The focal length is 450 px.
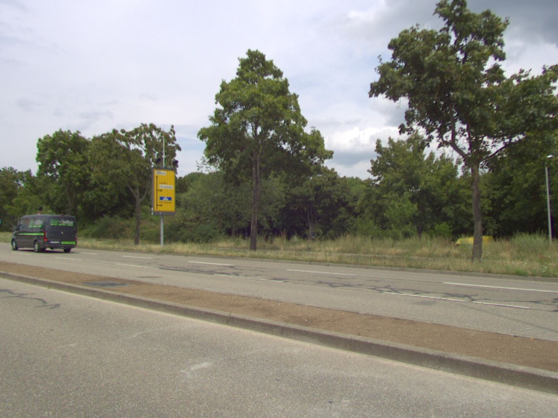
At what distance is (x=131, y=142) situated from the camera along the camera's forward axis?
109 ft

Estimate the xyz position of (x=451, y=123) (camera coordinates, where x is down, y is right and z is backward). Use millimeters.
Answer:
(-3386, 6971, -18316)

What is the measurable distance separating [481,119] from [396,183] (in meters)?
24.6

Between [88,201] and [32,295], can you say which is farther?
[88,201]

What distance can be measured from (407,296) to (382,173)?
3137cm

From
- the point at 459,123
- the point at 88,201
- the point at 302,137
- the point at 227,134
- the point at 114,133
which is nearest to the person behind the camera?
the point at 459,123

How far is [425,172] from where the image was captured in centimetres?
3737

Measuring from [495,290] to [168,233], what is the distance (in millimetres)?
31929

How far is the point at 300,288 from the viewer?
11.8m

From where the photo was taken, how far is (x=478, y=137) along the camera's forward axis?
18.5m

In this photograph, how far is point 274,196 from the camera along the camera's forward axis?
133 feet

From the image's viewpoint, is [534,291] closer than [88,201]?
Yes

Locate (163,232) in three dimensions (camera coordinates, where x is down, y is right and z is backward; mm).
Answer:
(2091, -10442, -40300)

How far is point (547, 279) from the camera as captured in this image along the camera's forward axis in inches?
569

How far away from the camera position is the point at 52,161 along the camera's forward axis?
38716 millimetres

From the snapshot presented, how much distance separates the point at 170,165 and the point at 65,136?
13179 millimetres

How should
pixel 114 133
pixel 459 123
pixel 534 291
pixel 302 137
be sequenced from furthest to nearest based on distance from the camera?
pixel 114 133 → pixel 302 137 → pixel 459 123 → pixel 534 291

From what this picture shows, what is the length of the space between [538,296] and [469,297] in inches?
75.7

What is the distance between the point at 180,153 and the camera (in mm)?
34993

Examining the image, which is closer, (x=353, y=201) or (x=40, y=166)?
(x=40, y=166)

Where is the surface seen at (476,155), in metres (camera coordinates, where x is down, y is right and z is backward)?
(-2.05, 7.77, -17.75)

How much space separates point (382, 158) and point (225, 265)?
23988 millimetres

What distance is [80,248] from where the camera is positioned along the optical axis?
25712mm
